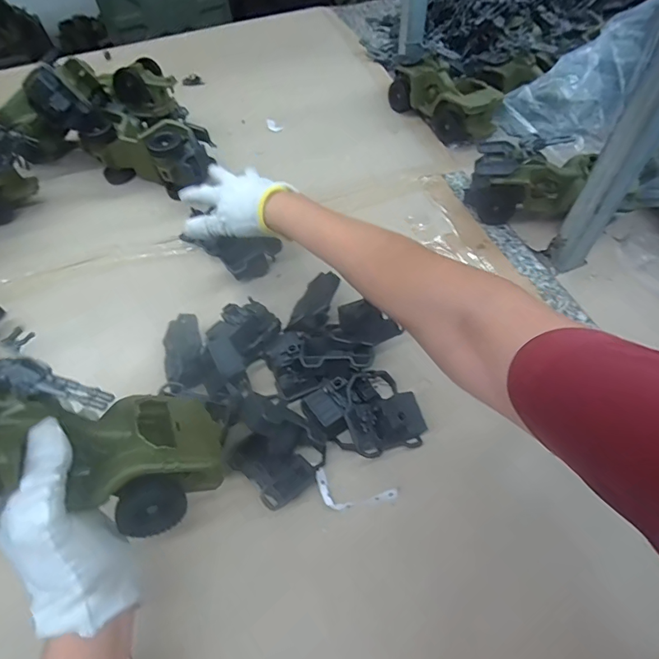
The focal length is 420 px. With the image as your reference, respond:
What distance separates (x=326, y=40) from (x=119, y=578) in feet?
3.02

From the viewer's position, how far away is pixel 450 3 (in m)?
0.75

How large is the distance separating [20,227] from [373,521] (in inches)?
23.73

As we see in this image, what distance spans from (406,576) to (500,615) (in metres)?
0.08

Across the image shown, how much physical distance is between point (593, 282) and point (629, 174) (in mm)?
135

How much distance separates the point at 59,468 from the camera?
24.4cm

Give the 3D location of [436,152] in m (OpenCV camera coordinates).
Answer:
(0.161, -0.268, 0.638)

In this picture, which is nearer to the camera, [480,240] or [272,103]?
[480,240]

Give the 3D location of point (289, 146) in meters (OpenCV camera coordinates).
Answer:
(-0.062, -0.285, 0.659)

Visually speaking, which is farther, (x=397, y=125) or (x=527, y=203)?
(x=397, y=125)

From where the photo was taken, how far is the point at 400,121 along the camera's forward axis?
2.223ft

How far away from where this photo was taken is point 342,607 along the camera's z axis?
35.0 centimetres

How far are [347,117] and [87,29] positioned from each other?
76.05 inches

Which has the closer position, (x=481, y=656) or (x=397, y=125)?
(x=481, y=656)

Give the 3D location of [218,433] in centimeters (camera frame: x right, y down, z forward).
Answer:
(-8.4, 7.9, 32.0)

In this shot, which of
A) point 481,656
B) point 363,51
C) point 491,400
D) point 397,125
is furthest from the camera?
point 363,51

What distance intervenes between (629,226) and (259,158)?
51.8 centimetres

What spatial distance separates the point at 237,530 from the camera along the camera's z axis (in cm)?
36.1

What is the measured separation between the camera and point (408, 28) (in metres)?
0.67

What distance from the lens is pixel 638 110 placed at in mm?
362

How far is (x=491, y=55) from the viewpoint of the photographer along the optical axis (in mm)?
668

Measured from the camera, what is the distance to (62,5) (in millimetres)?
1924

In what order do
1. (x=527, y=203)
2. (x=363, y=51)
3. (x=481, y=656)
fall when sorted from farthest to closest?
(x=363, y=51) > (x=527, y=203) > (x=481, y=656)
